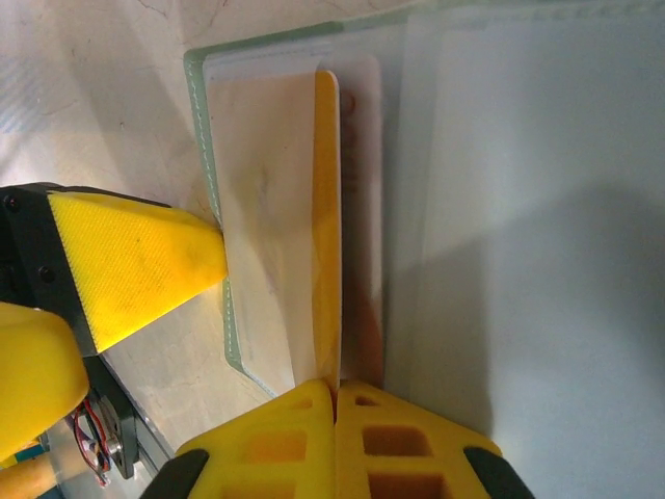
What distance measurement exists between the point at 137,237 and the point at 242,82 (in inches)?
2.67

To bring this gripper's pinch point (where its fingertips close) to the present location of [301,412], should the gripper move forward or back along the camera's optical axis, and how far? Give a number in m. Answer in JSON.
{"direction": "back", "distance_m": 0.017}

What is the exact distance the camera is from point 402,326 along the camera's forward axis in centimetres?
8.0

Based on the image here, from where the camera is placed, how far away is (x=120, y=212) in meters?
0.133

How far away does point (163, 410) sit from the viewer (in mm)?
228

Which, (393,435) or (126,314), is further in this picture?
(126,314)

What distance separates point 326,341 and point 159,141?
0.115 metres

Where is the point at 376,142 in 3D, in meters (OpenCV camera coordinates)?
(0.009, -0.020, 0.076)

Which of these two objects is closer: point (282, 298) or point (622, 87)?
point (622, 87)

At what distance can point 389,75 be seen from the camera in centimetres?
7.3

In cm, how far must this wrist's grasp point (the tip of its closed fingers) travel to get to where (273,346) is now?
2.5

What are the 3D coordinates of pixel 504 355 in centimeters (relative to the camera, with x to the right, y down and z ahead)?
(2.7, 1.6, 6.3)

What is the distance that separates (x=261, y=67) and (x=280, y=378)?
78mm

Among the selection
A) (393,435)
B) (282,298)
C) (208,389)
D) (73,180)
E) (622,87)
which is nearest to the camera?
(622,87)

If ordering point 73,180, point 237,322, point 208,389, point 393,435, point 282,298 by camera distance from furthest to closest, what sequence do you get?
point 73,180 > point 208,389 > point 237,322 > point 282,298 > point 393,435

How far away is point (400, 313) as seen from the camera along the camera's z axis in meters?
0.080

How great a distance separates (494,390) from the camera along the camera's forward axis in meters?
0.066

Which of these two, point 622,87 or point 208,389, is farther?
point 208,389

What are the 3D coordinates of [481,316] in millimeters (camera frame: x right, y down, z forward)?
(25, 10, 65)

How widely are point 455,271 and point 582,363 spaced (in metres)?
0.022

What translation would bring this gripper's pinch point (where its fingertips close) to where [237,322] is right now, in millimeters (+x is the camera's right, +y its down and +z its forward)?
(-31, -12, 40)

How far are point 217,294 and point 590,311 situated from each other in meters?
0.125

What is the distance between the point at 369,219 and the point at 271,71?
1.50 inches

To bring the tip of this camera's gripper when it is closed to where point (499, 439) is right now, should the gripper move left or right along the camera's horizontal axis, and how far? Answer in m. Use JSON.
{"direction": "right", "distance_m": 0.026}

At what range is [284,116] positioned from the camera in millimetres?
83

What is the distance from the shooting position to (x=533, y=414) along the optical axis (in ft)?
0.202

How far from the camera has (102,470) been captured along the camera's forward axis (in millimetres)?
318
